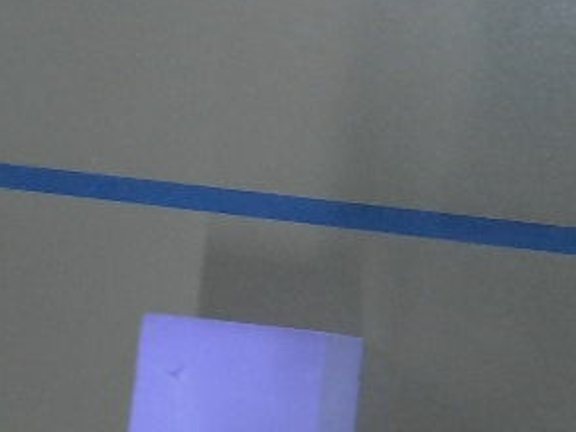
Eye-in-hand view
> The surface at (156, 6) is how far from the camera, in inches?
15.1 inches
> how far away is the purple block at (241, 423) from the camera in this shot
Answer in inches.
11.3 inches
> distance from camera to the surface at (139, 16), in inches?
15.2 inches
> depth of the surface at (202, 137)
Answer in inches.
14.6 inches
> How much distance separates the camera from the surface at (267, 223), in inches?
14.1 inches
